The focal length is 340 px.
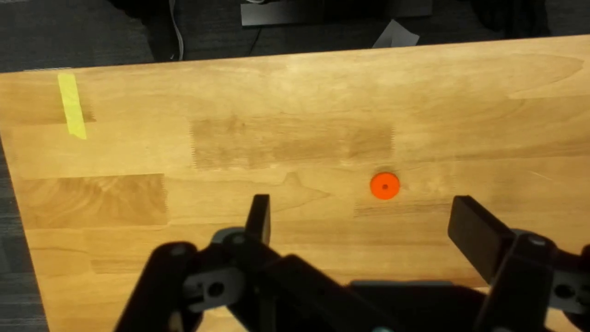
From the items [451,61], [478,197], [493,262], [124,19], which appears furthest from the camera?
[124,19]

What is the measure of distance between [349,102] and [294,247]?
21.7cm

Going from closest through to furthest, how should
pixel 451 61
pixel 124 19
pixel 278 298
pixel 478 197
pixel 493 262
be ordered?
pixel 278 298 < pixel 493 262 < pixel 451 61 < pixel 478 197 < pixel 124 19

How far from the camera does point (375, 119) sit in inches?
17.28

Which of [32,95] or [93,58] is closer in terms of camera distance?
[32,95]

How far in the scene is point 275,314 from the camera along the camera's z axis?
0.099 meters

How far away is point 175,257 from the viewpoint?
103 mm

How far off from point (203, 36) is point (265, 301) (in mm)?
1274

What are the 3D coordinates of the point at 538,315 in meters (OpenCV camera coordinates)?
(0.053, 0.032, 0.074)

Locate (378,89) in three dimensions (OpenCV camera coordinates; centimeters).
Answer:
(10.4, -10.0, 43.1)

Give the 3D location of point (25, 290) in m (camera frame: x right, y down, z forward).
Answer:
(-1.211, 0.547, 1.511)

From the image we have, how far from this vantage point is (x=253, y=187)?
47.2 cm

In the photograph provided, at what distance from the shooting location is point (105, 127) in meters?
0.473

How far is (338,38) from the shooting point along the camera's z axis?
1.190 metres

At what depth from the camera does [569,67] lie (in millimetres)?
410

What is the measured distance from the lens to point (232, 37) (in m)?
1.210

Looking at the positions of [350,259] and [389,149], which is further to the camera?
[350,259]

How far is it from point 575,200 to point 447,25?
0.883 meters

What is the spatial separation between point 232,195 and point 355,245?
187 mm

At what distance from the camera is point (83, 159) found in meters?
0.487

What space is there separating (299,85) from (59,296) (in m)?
0.509

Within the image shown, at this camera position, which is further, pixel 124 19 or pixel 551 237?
pixel 124 19

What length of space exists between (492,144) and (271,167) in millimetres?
289
